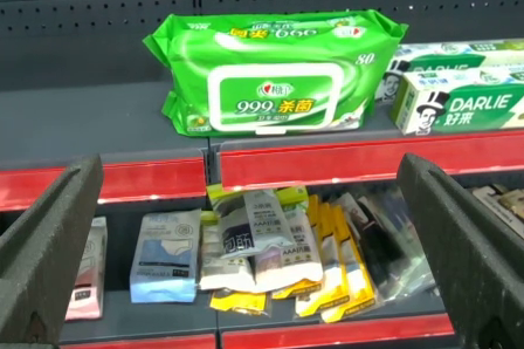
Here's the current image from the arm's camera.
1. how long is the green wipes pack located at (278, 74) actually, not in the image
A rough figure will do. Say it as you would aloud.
six inches
